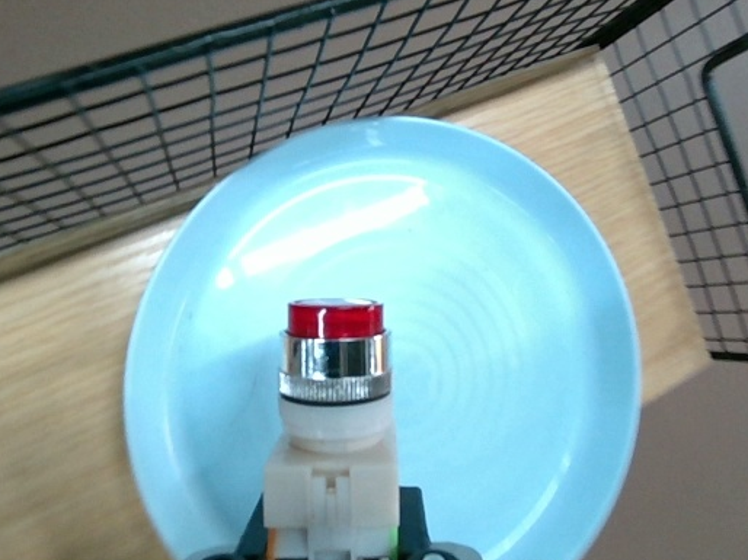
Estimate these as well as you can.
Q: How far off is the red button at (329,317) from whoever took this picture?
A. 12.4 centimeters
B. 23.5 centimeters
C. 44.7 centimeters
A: A. 12.4 centimeters
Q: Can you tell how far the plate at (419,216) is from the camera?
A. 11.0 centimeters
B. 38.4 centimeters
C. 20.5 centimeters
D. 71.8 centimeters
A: C. 20.5 centimeters
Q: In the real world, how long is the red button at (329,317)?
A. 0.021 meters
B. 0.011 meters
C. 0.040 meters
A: A. 0.021 meters
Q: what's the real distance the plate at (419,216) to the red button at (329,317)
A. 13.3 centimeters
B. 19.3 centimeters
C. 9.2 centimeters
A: C. 9.2 centimeters
